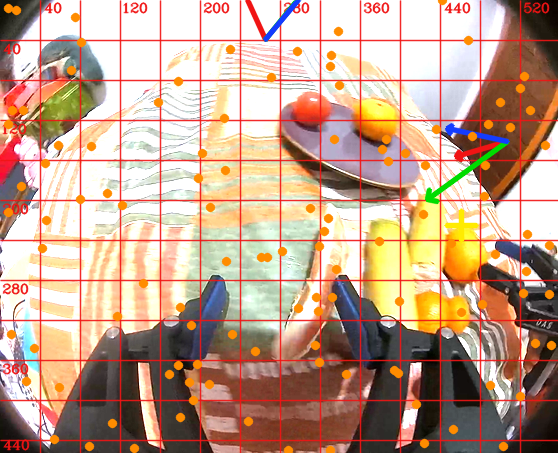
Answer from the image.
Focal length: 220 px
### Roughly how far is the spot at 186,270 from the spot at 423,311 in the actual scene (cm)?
16.7 centimetres

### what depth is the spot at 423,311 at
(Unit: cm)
11.5 centimetres

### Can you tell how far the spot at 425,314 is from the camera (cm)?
11.3 centimetres

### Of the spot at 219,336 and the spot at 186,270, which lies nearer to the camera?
the spot at 219,336

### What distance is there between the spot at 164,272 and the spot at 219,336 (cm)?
5.7 centimetres

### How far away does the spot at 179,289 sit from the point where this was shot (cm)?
12.3 centimetres

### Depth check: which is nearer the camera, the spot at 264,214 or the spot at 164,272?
the spot at 164,272

